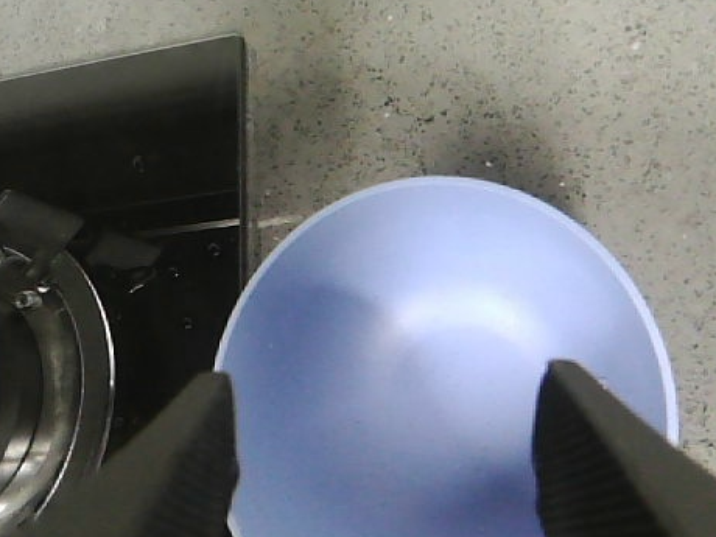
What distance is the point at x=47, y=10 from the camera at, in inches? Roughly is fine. Looks like 17 inches.
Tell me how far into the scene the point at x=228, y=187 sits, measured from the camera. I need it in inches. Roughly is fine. Around 14 inches.
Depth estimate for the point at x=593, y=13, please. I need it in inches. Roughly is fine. 13 inches, roughly.
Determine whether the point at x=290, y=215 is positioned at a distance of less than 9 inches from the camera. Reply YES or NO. NO
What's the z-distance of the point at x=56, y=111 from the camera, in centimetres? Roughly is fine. The depth is 40 centimetres.
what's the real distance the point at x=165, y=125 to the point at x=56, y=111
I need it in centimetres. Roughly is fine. Looks like 7 centimetres.
